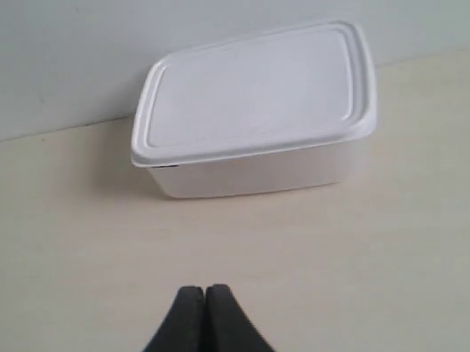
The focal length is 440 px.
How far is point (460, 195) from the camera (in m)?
0.311
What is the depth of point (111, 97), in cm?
45.7
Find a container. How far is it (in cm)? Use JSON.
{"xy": [271, 110], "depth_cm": 32.7}
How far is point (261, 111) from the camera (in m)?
0.330
